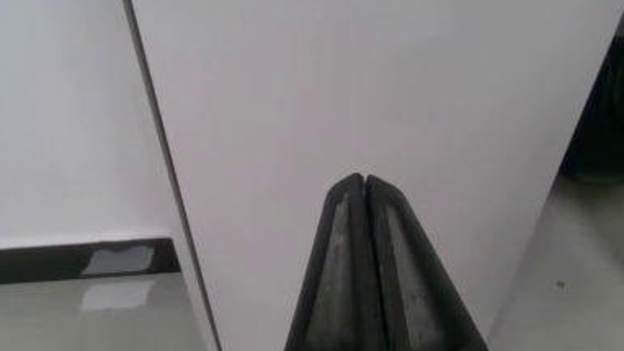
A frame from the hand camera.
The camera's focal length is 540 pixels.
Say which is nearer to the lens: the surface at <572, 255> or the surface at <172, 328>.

surface at <572, 255>

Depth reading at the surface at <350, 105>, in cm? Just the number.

28.4

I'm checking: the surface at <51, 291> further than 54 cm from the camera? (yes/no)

yes

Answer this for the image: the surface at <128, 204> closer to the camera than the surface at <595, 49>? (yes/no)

no

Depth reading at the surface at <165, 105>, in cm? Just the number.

27.2

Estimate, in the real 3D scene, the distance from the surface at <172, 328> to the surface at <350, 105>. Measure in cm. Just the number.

52.7

